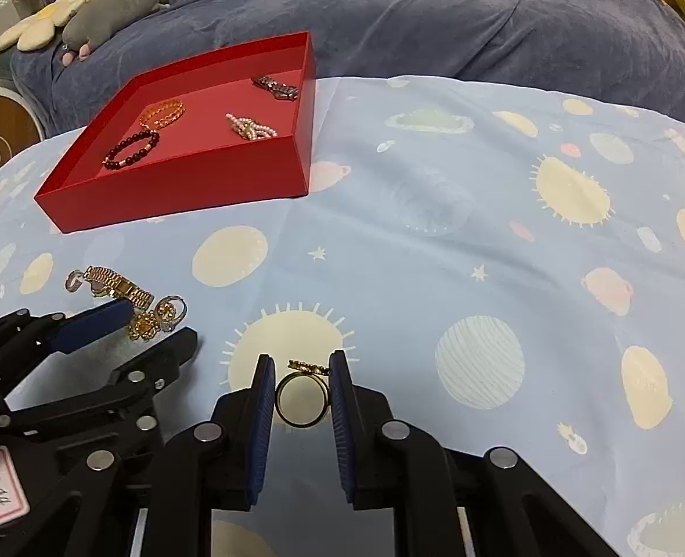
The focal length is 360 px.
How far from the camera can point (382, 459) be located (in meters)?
0.075

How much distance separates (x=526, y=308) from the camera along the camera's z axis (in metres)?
0.173

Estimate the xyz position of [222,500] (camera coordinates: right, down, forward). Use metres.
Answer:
(-0.025, 0.049, 0.064)

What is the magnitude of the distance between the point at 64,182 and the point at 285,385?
290 millimetres

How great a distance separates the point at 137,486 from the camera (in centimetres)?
5.9

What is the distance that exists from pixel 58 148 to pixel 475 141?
0.549 metres

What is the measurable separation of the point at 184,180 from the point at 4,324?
152mm

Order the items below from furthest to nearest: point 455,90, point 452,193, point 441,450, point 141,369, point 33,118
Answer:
point 33,118
point 455,90
point 452,193
point 141,369
point 441,450

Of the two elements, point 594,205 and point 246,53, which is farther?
point 246,53

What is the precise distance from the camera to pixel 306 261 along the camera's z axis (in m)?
0.209

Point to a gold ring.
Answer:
[300,398]

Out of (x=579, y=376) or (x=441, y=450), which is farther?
(x=579, y=376)

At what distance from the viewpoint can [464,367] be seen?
0.529 ft

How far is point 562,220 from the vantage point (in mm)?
205

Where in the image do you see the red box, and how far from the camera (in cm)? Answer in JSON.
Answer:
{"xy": [207, 179], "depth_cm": 22.3}

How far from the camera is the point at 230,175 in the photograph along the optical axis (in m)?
0.220

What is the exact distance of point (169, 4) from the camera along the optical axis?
0.933 m

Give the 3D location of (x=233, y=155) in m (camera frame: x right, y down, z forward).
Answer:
(-0.067, -0.078, 0.207)

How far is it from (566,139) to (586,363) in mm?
208
